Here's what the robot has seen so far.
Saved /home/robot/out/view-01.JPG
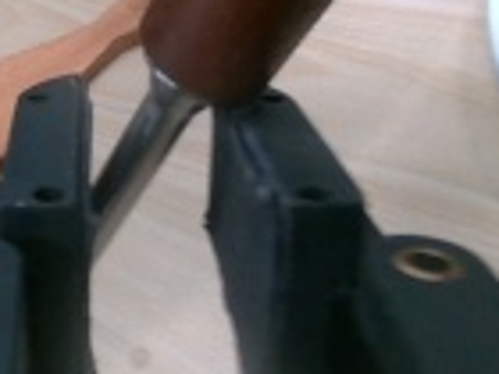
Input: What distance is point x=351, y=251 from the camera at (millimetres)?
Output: 80
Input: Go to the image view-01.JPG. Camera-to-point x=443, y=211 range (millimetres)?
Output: 211
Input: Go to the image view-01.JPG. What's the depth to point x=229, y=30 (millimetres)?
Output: 89
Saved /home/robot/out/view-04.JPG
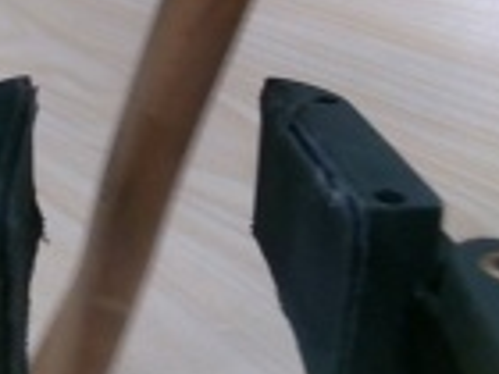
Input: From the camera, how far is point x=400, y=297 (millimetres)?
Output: 82
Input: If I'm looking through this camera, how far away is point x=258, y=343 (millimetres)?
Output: 221
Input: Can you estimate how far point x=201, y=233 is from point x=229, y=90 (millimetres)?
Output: 70
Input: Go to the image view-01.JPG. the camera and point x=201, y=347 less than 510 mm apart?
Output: yes
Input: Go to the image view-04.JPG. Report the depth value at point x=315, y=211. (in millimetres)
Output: 86
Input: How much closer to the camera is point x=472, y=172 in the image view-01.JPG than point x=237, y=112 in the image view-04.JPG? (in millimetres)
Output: 76
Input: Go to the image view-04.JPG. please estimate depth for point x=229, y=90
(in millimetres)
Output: 300
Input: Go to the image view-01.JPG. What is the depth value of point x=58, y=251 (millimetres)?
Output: 77
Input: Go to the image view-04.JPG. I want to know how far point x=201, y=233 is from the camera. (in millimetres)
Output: 253
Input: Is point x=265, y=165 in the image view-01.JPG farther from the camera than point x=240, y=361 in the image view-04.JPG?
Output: no
